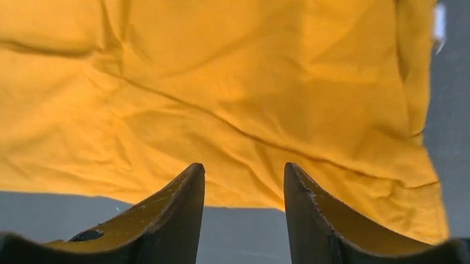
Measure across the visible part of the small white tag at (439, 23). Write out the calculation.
True span ≈ 2.5 cm
Endpoints: (439, 3), (439, 51)
Span in pixels = 51 − 3 = 48 px
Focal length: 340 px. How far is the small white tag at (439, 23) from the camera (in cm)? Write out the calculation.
Distance = focal length × true span / span in pixels = 340 × 2.5 / 48 = 17.7 cm
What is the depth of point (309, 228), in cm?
8.8
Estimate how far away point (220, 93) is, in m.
0.20
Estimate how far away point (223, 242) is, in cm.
24.7
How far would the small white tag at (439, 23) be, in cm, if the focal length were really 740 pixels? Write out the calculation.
Distance = focal length × true span / span in pixels = 740 × 2.5 / 48 = 38.5 cm
